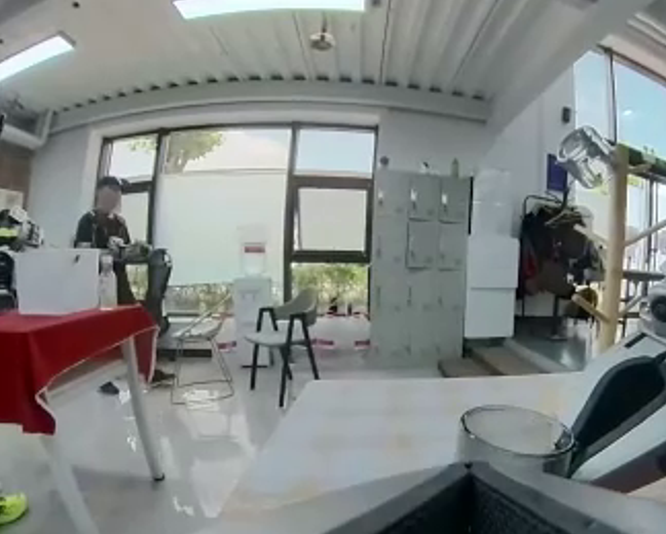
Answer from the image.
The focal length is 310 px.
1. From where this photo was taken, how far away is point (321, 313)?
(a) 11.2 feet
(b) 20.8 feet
(a) 11.2 feet
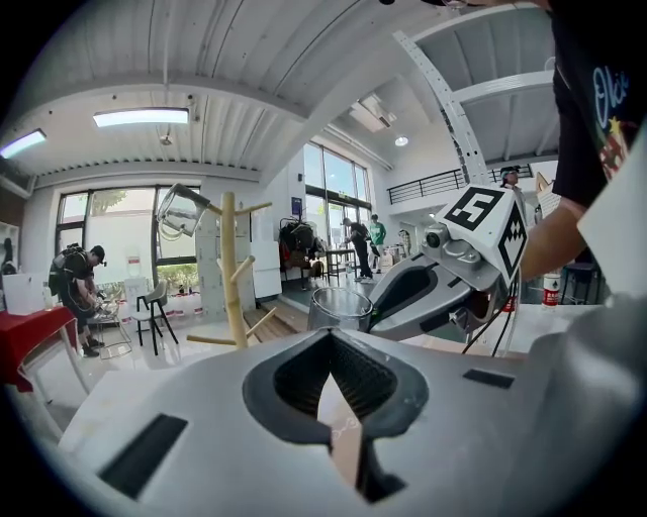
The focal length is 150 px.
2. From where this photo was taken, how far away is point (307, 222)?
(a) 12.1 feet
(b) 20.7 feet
(a) 12.1 feet
